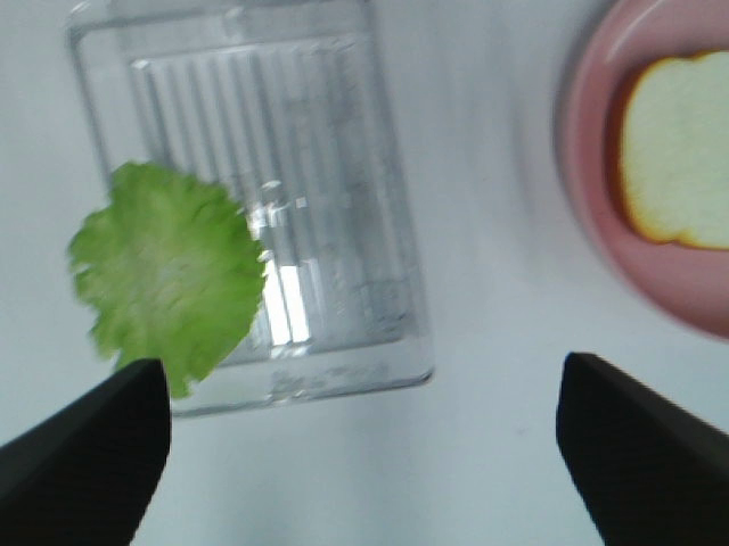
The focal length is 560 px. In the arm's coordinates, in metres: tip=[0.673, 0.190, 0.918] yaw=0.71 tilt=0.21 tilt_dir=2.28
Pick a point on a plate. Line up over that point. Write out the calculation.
Plate: at (685, 279)
Where the gripper would land: (355, 251)
Offset right in the picture ≈ 0.179 m
Offset up in the picture ≈ -0.011 m
Picture right, in the arm's axes = (cos(yaw), sin(yaw)) = (cos(0.71), sin(0.71)) = (0.758, 0.652)
Picture up, in the arm's axes = (-sin(yaw), cos(yaw)) = (-0.652, 0.758)
Move = offset right × picture right + offset up × picture up = 0.179 × (0.758, 0.652) + (-0.011) × (-0.652, 0.758) = (0.143, 0.108) m
Target = tip + move = (0.673, 0.190) + (0.143, 0.108) = (0.816, 0.298) m
Length of the move = √(0.143² + 0.108²) = 0.179 m
Lined up already (within 0.02 m)? 0.179 ≥ 0.02, so no
